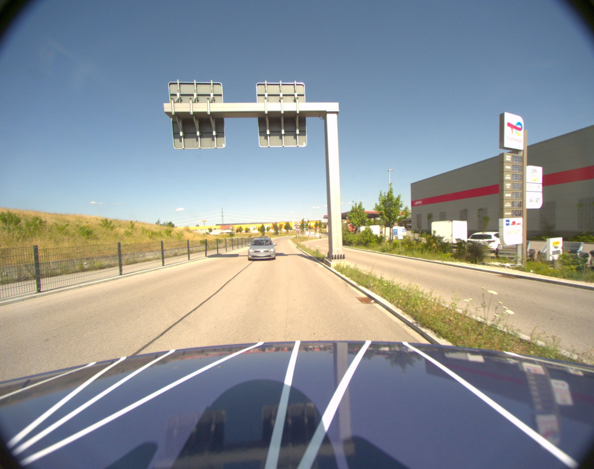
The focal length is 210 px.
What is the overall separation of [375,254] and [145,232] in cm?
2973

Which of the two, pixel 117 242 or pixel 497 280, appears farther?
pixel 117 242

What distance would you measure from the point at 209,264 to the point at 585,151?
29.3 m

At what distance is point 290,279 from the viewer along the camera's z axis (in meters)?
7.93

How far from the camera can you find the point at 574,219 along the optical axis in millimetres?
17112

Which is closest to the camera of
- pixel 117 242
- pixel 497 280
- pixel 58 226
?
pixel 497 280

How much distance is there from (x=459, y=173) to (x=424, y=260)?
23433 mm

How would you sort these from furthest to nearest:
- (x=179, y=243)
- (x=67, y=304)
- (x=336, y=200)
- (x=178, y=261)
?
1. (x=179, y=243)
2. (x=178, y=261)
3. (x=336, y=200)
4. (x=67, y=304)

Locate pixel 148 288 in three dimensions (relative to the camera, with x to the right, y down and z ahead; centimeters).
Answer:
(-512, 175, 712)

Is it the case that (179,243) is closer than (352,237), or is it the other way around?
(352,237)

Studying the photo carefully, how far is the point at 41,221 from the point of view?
17.3 m

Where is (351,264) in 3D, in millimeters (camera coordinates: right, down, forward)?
(2923, 1517, 11344)

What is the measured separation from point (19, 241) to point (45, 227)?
3.96 metres

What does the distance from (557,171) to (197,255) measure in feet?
109

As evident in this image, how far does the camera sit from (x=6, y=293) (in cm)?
722

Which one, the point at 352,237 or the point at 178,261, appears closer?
the point at 178,261

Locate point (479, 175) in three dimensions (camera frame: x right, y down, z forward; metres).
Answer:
(21.52, -7.30, 24.76)

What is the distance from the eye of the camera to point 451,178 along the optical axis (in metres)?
28.5

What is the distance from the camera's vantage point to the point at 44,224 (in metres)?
17.5

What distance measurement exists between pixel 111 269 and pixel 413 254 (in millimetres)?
18271

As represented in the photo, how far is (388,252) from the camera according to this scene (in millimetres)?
14918

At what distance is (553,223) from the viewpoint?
18.4 meters

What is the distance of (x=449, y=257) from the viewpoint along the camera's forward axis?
10646 mm
